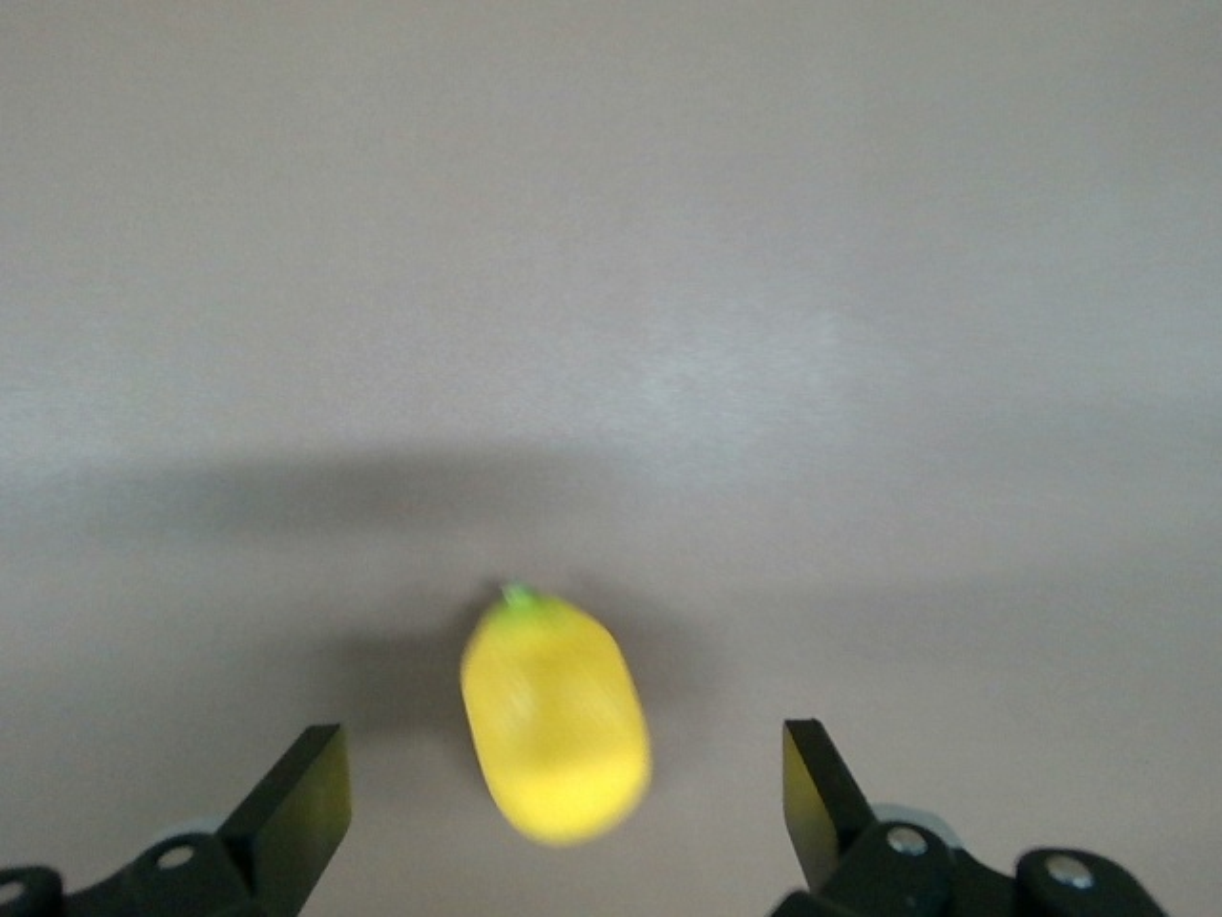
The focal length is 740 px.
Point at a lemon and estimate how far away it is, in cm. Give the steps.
Pixel: (548, 692)
Edges: (473, 735), (634, 687)
Span in pixels = √((634 - 473)² + (735 - 687)²) = 168 px
Actual span ≈ 5.3 cm
Distance = focal length · actual span / span in pixels = 740 · 5.3 / 168 = 23.3 cm
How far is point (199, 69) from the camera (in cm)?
27.0
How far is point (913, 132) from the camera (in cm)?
29.1
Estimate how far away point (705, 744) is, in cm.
29.4
